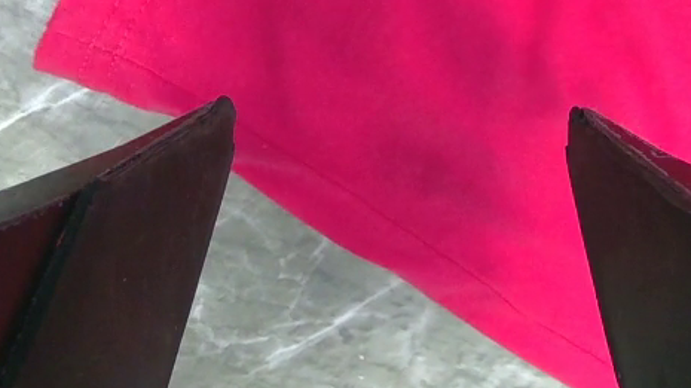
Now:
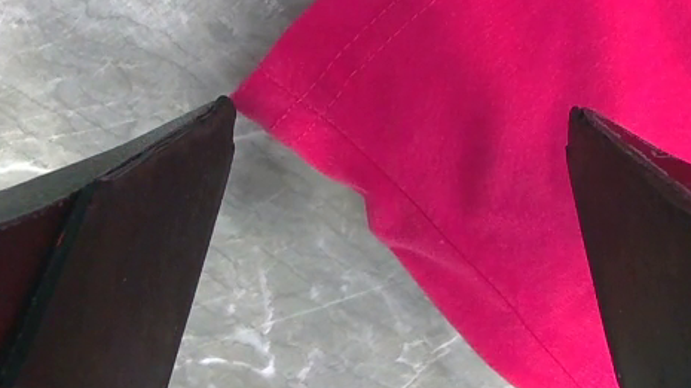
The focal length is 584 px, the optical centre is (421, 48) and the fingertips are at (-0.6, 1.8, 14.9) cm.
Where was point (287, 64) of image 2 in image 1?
[74, 16]
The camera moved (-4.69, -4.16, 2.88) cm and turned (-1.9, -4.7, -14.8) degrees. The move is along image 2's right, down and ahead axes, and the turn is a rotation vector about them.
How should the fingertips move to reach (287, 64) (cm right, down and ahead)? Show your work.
Match in image 1: (74, 16)
Lens distortion: small
With the camera's turn undone = (74, 16) rotated by (1.9, 4.7, 14.8) degrees = (155, -80)
Disparity in y = -80 − 64 = -144 px
Pixels from centre = -80 − 48 = -128 px
Depth = (focal length × move down − pixels from centre × move ahead) / disparity = (584 × (-4.16) − (-128) × 2.88) / (-144) = (-2429.44 − (-368.64)) / (-144) = -2060.8 / (-144) = 14.3 cm
Right of the camera = (x − centre x) × depth / focal length = (287 − 421) × 14.3 / 584 = -3.3 cm
Down from the camera = (y − centre y) × depth / focal length = (64 − 48) × 14.3 / 584 = 0.4 cm
From the fingertips = (right, down, depth) − fingertips = (-3.3, 0.4, 14.3) − (-0.6, 1.8, 14.9) = (-2.7, -1.4, -0.6) cm
Between the fingers? maybe
